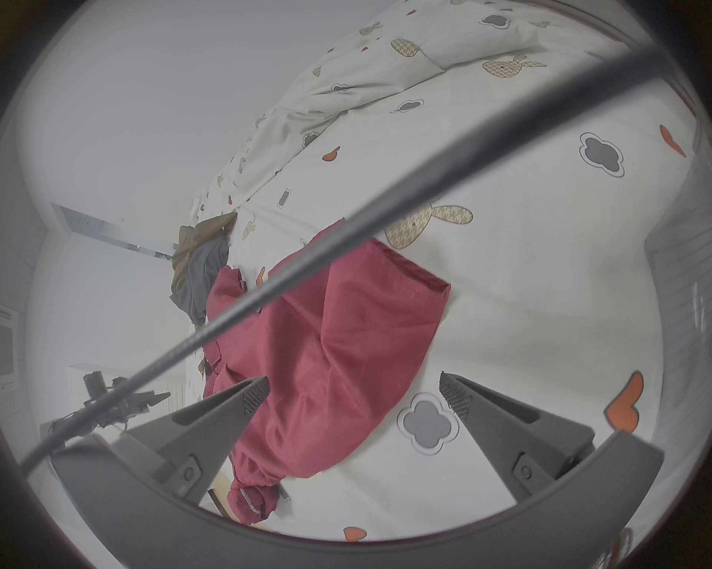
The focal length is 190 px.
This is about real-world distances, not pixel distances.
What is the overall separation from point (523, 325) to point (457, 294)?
5.0cm

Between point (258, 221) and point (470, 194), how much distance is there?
0.449 m

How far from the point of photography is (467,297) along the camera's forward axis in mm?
124

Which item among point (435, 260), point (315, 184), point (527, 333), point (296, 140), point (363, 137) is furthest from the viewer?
point (296, 140)

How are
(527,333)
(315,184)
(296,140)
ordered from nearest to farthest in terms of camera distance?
(527,333), (315,184), (296,140)

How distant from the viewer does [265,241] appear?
36.6 centimetres

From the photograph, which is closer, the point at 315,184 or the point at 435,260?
the point at 435,260

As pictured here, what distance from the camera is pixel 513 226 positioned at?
0.363 ft

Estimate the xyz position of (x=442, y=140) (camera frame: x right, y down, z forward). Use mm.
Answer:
(91, -149, 159)

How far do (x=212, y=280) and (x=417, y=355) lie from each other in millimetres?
638

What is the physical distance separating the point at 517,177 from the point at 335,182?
0.220 metres

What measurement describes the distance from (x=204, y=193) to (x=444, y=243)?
4.366 ft

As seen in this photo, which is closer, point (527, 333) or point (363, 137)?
point (527, 333)

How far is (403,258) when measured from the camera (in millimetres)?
161

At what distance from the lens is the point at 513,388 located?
3.55 inches

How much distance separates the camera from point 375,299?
138mm

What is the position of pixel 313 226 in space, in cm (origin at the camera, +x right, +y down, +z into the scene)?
(-5.8, -8.2, 26.1)

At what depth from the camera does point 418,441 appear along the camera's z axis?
0.119 metres

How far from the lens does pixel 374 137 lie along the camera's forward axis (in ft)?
0.737

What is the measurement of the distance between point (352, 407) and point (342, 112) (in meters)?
0.475

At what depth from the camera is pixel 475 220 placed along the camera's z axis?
0.426ft

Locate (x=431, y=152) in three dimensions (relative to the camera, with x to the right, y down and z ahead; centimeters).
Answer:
(7.9, -13.6, 16.6)

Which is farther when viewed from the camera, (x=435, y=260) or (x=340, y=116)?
(x=340, y=116)
